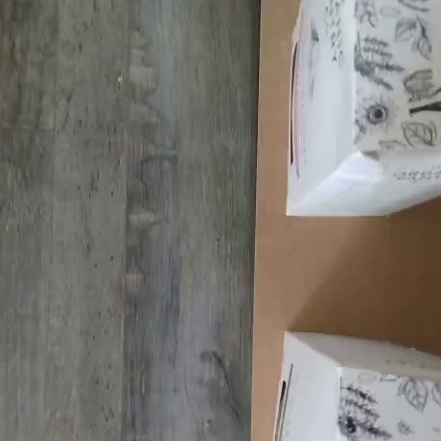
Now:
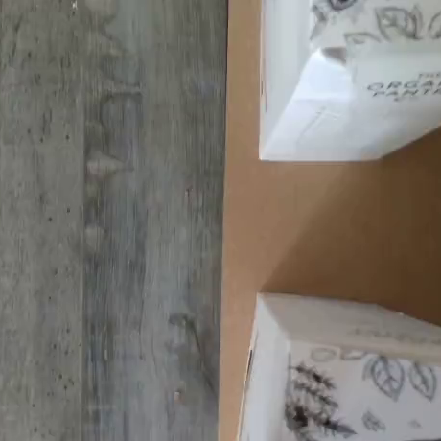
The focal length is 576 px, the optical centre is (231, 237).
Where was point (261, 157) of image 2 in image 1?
[287, 213]
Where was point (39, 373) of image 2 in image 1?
[83, 406]
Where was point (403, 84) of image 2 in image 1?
[420, 173]
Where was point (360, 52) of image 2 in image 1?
[391, 154]
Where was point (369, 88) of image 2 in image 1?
[394, 175]
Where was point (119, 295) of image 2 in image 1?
[155, 334]
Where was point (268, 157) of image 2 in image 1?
[294, 214]
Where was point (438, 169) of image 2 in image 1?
[440, 224]
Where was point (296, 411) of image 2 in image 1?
[347, 421]
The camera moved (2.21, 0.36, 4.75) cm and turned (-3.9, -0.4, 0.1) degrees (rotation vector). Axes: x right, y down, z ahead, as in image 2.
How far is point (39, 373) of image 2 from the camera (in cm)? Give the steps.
Same point in image 1: (83, 406)
Lens distortion: small
With the camera's turn undone = (83, 406) rotated by (3.9, 0.4, -0.1) degrees = (90, 364)
Disparity in x = 90 - 39 = 51 px
Pixels from centre = 90 - 231 = -141 px
Depth = (focal length · move right - pixels from centre · move ahead) / disparity = (576 · 2.21 - (-141) · 4.75) / 51 = (1272.96 - (-669.75)) / 51 = 1942.71 / 51 = 38.1 cm
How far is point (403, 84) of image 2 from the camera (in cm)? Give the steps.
Same point in image 1: (420, 173)
Lens distortion: small
With the camera's turn undone = (420, 173) rotated by (3.9, 0.4, -0.1) degrees = (426, 132)
Disparity in y = 132 - 84 = 48 px
Pixels from centre = 132 - 237 = -105 px
Depth = (focal length · move down - pixels from centre · move ahead) / disparity = (576 · 0.36 - (-105) · 4.75) / 48 = (207.36 - (-498.75)) / 48 = 706.11 / 48 = 14.7 cm
